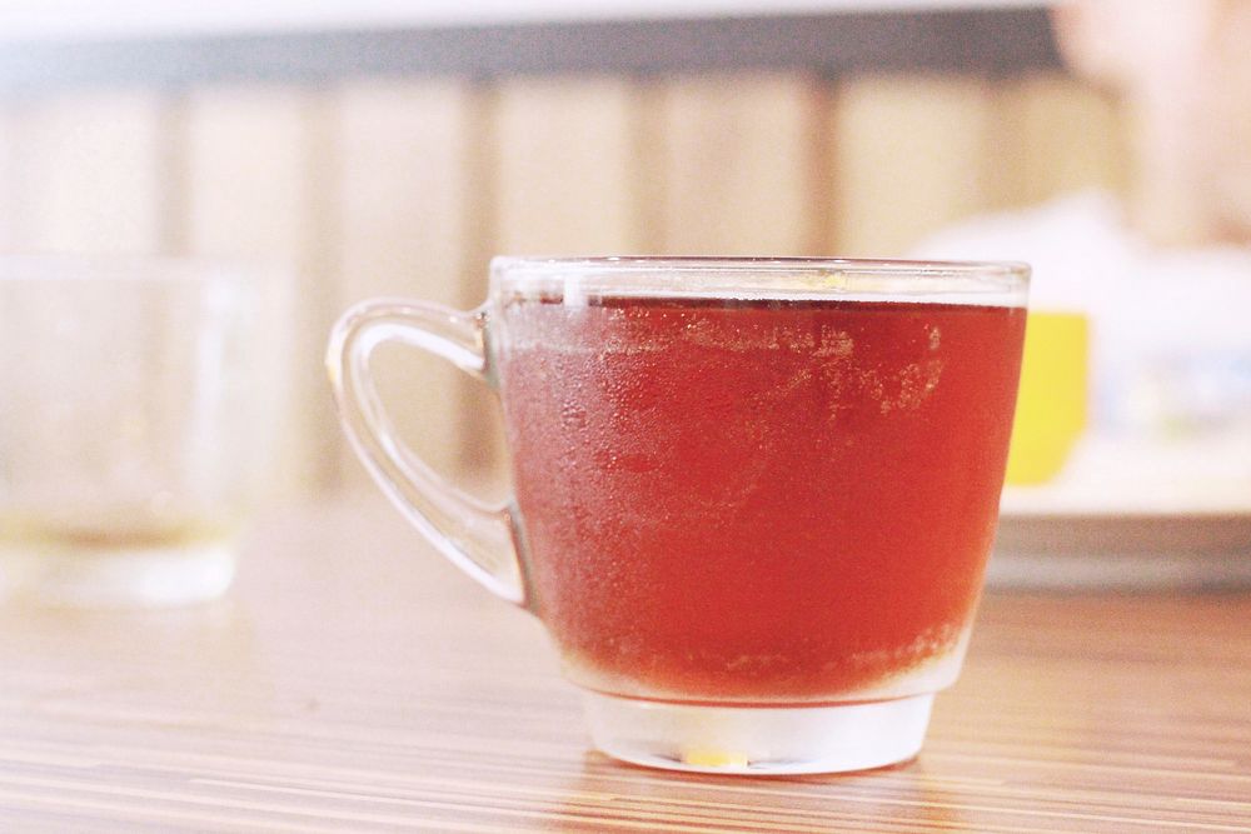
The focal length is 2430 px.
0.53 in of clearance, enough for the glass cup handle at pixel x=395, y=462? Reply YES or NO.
NO
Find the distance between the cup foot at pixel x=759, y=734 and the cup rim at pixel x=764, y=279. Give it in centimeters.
6.9 cm
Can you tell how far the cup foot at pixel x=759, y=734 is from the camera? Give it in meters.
0.367 m
